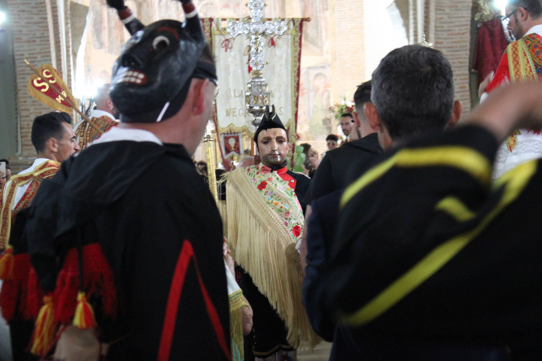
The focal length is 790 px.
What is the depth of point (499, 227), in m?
1.736
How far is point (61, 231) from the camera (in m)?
2.016
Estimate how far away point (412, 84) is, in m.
2.036
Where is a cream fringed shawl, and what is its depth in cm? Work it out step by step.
Pixel: (269, 242)
Edge pixels: (246, 168), (298, 345)
Span in the image = sqrt((298 - 246)**2 + (345 - 168)**2) = 184 px
Real span ~ 87.3 cm
Distance from the camera = focal length * real span / span in the image = 790 * 87.3 / 184 = 374.8 cm
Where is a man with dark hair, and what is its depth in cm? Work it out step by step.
Pixel: (417, 121)
Edge pixels: (310, 320), (427, 47)
Span in the image = sqrt((427 - 310)**2 + (320 - 47)**2) = 297 px
Real span ~ 76.7 cm
Distance from the camera = focal length * real span / span in the image = 790 * 76.7 / 297 = 204.0 cm
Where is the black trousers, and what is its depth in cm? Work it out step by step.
Pixel: (264, 322)
Edge pixels: (245, 272), (275, 351)
Span in the image = sqrt((275 - 245)**2 + (351 - 272)**2) = 85 px
Real span ~ 40.6 cm
Distance from the camera = focal length * real span / span in the image = 790 * 40.6 / 85 = 377.3 cm
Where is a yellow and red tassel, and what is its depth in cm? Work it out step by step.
Pixel: (43, 328)
Edge pixels: (39, 355), (50, 295)
Span in the image = sqrt((50 - 39)**2 + (355 - 295)**2) = 61 px
Real span ~ 15.9 cm
Distance from the camera = focal length * real span / span in the image = 790 * 15.9 / 61 = 205.9 cm
